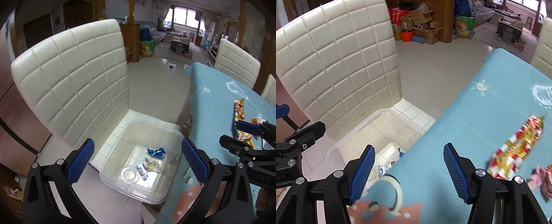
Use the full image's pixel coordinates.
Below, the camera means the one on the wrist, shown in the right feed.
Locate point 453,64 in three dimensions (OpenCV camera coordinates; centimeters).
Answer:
(49.3, -58.6, 163.5)

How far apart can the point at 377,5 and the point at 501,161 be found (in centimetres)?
48.5

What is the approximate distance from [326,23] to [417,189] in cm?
43.1

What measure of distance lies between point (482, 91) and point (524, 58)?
2.654 m

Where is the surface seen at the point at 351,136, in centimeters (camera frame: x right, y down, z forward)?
(-19.3, 7.8, 40.0)

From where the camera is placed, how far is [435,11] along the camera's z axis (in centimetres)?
169.0

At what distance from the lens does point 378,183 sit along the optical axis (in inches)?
6.74

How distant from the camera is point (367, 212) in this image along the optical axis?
14.0 cm

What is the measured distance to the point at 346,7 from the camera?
27.9 centimetres

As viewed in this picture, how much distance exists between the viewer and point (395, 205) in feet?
0.482

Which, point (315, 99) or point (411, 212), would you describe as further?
point (315, 99)

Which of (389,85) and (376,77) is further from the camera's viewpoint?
(389,85)

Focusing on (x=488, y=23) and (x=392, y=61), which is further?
(x=488, y=23)

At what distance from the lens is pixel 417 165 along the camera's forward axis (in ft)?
0.595

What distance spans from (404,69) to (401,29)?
948mm

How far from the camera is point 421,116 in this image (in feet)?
2.017

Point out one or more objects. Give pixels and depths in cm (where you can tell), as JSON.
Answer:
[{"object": "blue tablecloth", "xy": [489, 103], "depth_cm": 24.1}, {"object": "pink scrap", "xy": [543, 179]}]

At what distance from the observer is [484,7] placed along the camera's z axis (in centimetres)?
315.2
